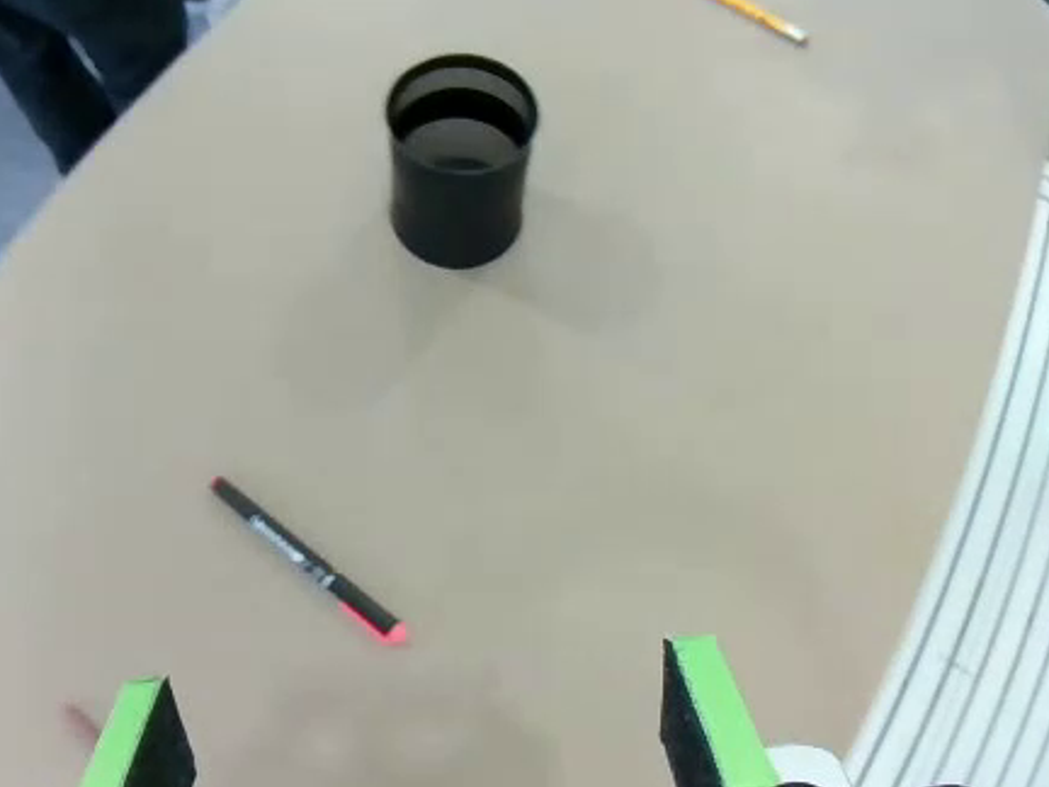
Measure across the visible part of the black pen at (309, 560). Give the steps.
True size ~ 13.7 cm
Edges: (215, 479), (404, 642)
Size in pixels = sqrt((404 - 215)**2 + (642 - 479)**2) = 250 px
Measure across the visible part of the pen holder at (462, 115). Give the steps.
True size ~ 7.1 cm
Edges: (394, 161), (528, 161)
Size in pixels = 528 - 394 = 134 px
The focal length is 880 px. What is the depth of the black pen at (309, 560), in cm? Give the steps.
Distance from the camera = focal length * true size / size in pixels = 880 * 13.7 / 250 = 48.2 cm
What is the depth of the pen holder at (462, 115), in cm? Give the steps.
Distance from the camera = focal length * true size / size in pixels = 880 * 7.1 / 134 = 46.6 cm
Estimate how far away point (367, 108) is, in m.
0.570
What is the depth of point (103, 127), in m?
1.384
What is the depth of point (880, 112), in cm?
57.1
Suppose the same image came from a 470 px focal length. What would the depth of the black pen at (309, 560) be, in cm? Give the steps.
Distance from the camera = focal length * true size / size in pixels = 470 * 13.7 / 250 = 25.8 cm
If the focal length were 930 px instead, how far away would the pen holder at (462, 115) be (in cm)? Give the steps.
Distance from the camera = focal length * true size / size in pixels = 930 * 7.1 / 134 = 49.3 cm
